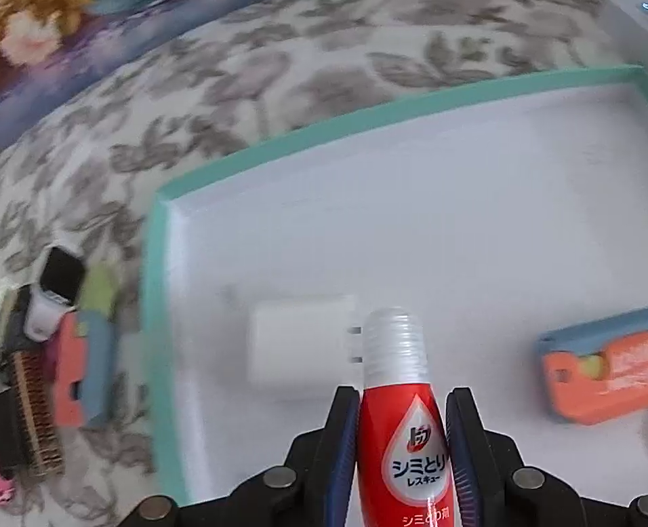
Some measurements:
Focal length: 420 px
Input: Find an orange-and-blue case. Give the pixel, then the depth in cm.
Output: column 621, row 367, 12.8cm
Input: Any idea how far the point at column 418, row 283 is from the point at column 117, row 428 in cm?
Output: ~18.9cm
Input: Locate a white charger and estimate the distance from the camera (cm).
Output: column 299, row 347, 16.4cm
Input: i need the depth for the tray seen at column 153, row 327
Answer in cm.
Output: Close to 19.4cm.
